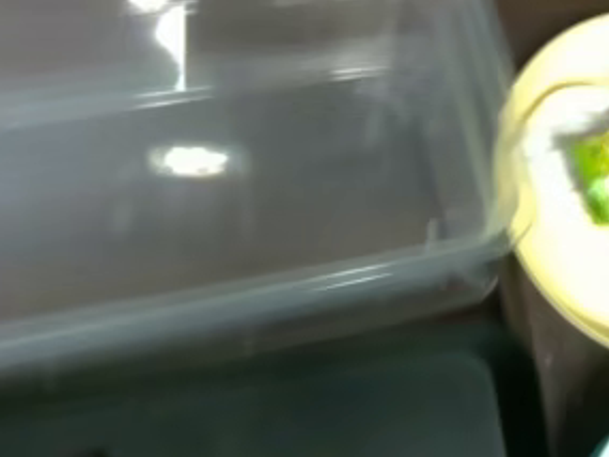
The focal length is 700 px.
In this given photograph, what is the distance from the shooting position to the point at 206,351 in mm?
291

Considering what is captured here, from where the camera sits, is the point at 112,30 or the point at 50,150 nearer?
the point at 112,30

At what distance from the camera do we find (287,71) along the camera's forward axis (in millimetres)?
344

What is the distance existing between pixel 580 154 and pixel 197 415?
0.667ft

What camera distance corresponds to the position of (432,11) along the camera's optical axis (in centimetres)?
28.8

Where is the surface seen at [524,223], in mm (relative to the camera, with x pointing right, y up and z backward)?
(74, 2, -225)

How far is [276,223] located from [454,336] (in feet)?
0.319

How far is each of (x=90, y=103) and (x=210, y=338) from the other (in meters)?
0.124

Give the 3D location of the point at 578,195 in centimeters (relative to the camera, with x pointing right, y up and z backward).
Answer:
(13.6, 1.7, -32.8)

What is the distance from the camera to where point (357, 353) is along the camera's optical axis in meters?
0.305

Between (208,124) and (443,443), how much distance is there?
0.184 metres

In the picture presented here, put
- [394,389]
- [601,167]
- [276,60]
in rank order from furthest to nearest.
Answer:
[276,60], [394,389], [601,167]

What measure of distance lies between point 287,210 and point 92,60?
105 millimetres

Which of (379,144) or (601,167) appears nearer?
(601,167)

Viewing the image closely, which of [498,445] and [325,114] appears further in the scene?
[325,114]

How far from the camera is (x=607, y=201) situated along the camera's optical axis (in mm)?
289

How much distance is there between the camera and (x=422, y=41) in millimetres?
317

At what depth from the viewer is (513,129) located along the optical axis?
0.234 meters

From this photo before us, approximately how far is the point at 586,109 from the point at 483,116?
117mm

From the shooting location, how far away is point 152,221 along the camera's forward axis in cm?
33.3

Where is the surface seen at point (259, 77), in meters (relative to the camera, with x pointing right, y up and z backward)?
(-0.020, 0.073, -0.345)

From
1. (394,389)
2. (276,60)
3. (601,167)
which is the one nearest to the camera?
(601,167)

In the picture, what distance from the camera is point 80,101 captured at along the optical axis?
344mm
